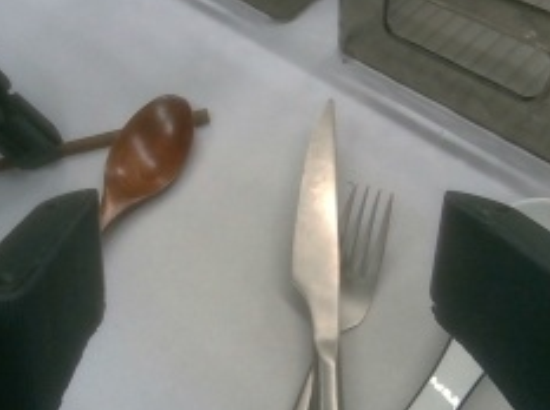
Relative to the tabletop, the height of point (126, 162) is 0.016 m.
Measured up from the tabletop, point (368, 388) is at 0.000 m.
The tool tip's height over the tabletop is 0.126 m.
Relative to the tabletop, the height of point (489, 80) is 0.033 m.
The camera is 0.224 m above the tabletop.
